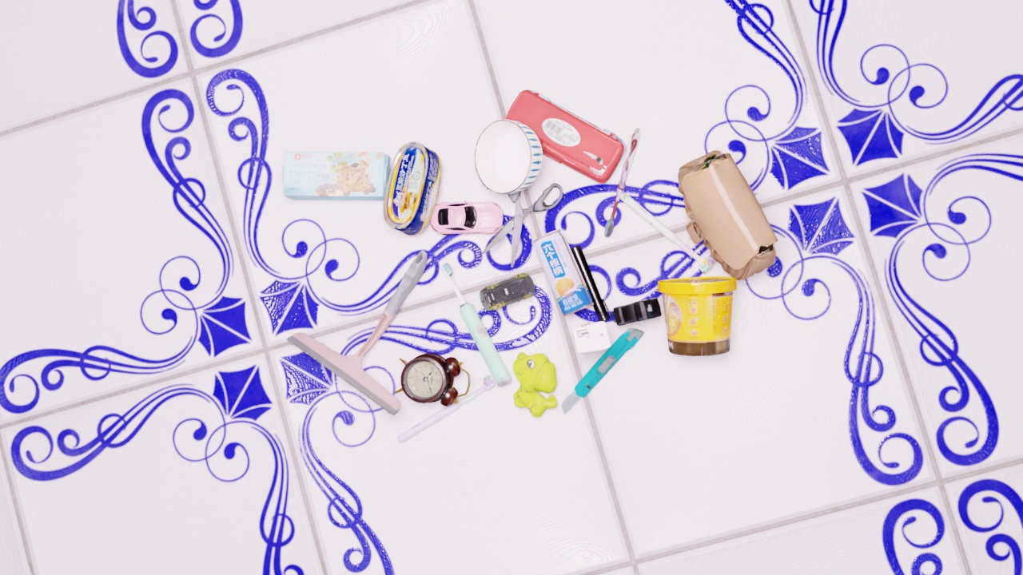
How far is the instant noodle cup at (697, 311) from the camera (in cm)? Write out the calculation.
Opposite edges: (697, 277), (697, 356)
Actual size across the view ≈ 12.3 cm
Size in pixels = 356 − 277 = 79 px
Focal length ≈ 730 px
Distance = focal length × actual size / size in pixels = 730 × 12.3 / 79 = 113.7 cm
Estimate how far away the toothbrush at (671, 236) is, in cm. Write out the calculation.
Opposite edges: (620, 197), (711, 270)
Actual size across the view ≈ 18.9 cm
Size in pixels = √((711 − 620)² + (270 − 197)²) = 117 px
Distance = focal length × actual size / size in pixels = 730 × 18.9 / 117 = 117.9 cm
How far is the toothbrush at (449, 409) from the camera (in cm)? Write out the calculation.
Opposite edges: (397, 441), (492, 378)
Actual size across the view ≈ 18.9 cm
Size in pixels = √((492 − 397)² + (441 − 378)²) = 114 px
Distance = focal length × actual size / size in pixels = 730 × 18.9 / 114 = 121.0 cm
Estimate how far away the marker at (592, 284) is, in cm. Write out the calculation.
Opposite edges: (573, 245), (607, 321)
Actual size across the view ≈ 13.6 cm
Size in pixels = √((607 − 573)² + (321 − 245)²) = 83 px
Distance = focal length × actual size / size in pixels = 730 × 13.6 / 83 = 119.6 cm
